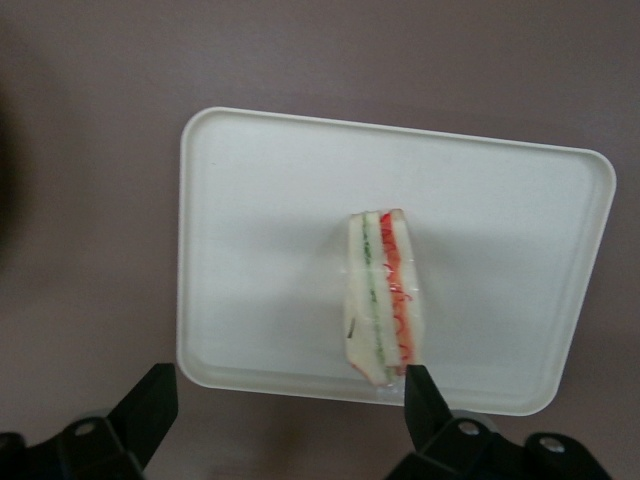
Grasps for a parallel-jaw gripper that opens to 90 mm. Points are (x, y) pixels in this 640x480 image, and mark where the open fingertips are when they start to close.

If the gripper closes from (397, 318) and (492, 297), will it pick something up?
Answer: No

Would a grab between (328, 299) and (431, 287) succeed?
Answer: Yes

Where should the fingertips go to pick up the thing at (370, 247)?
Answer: [[334, 294], [430, 294]]

